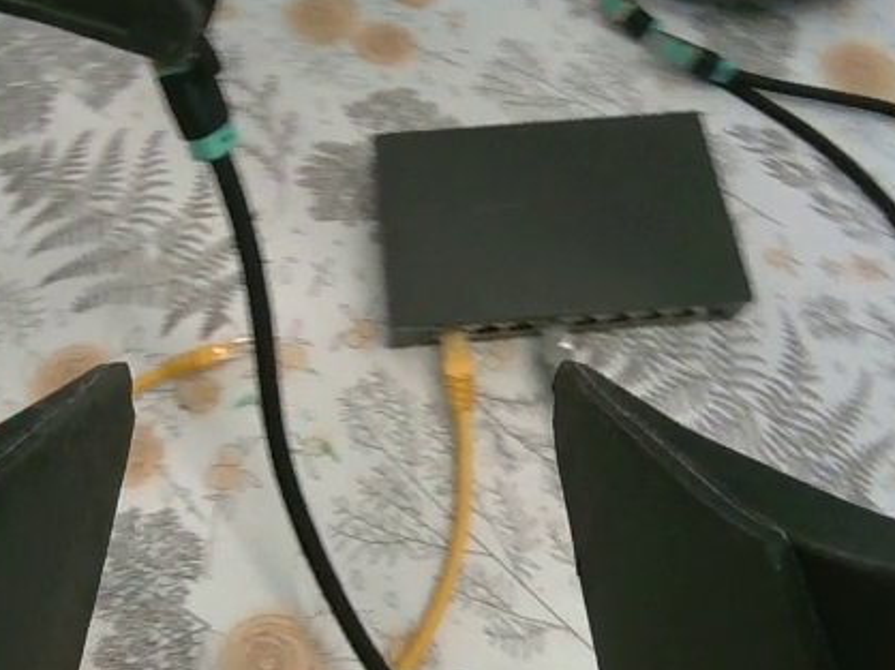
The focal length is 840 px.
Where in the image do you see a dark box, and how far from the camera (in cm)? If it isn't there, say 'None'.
(553, 225), 38 cm
